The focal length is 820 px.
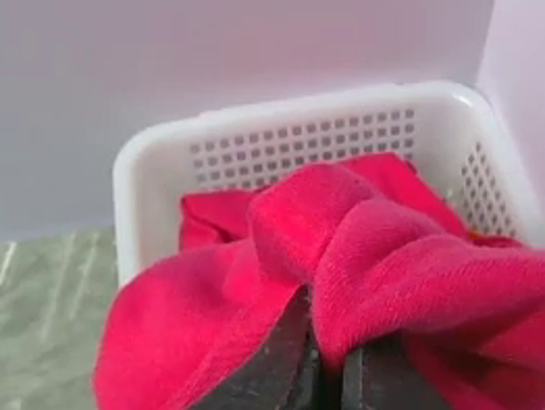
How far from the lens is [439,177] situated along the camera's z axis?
0.620 m

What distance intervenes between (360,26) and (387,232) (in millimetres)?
422

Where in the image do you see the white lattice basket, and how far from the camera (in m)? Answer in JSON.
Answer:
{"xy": [292, 138], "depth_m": 0.586}

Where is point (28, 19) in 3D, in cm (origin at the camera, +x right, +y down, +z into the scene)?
(-13.8, -10.6, 48.6)

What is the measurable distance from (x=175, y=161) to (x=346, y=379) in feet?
1.588

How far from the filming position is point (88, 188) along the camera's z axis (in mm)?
622

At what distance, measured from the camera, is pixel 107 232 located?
65.8 centimetres

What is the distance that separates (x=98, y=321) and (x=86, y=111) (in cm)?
15.9

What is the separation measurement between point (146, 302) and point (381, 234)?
0.064 metres

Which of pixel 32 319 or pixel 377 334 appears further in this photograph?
pixel 32 319

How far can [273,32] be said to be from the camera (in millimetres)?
522

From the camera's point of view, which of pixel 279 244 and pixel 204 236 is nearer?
pixel 279 244

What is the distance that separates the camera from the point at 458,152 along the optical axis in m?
0.595

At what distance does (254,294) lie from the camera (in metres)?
0.154

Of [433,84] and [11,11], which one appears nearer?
[11,11]

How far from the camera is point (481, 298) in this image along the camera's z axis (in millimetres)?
114

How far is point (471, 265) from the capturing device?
0.115m

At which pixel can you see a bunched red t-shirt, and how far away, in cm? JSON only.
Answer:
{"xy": [417, 284], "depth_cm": 11.4}

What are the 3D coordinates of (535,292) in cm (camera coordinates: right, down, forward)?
(3.8, 1.3, 11.5)
